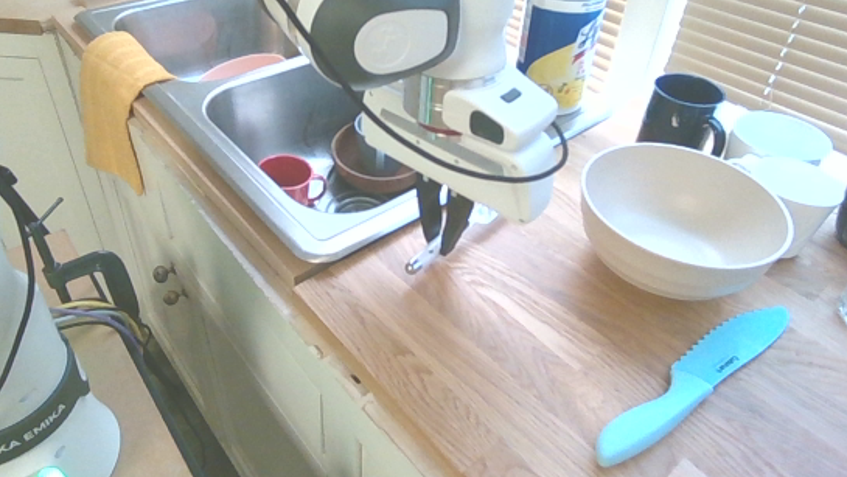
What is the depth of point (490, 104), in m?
0.474
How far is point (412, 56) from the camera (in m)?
0.429
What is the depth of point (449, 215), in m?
0.597
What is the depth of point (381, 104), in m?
0.592
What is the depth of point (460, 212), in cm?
59.2
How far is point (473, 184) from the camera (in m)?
0.541
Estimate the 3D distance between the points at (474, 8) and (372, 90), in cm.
16.7
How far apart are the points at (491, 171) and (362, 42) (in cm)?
17.7
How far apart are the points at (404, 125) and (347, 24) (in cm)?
19.1
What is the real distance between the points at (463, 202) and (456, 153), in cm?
6.5
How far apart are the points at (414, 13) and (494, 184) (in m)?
0.180
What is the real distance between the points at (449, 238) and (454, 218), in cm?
3.0
